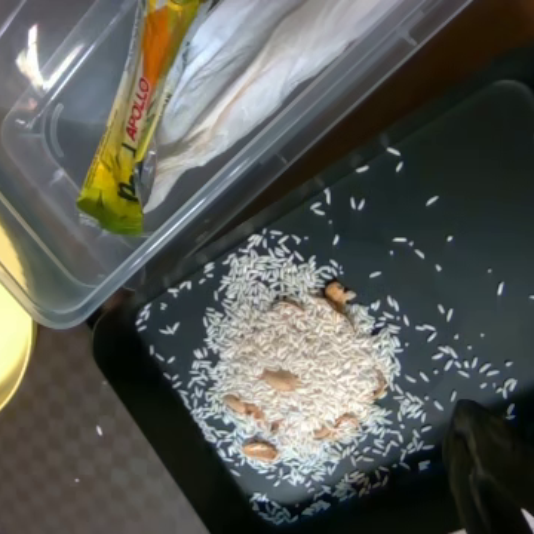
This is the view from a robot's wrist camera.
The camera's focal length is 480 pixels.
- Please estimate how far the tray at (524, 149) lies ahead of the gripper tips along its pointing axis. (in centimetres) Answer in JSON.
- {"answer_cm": 16.3}
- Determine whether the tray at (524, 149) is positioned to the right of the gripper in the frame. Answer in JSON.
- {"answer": true}
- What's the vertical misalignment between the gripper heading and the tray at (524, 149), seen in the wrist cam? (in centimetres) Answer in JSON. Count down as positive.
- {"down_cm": -2.6}
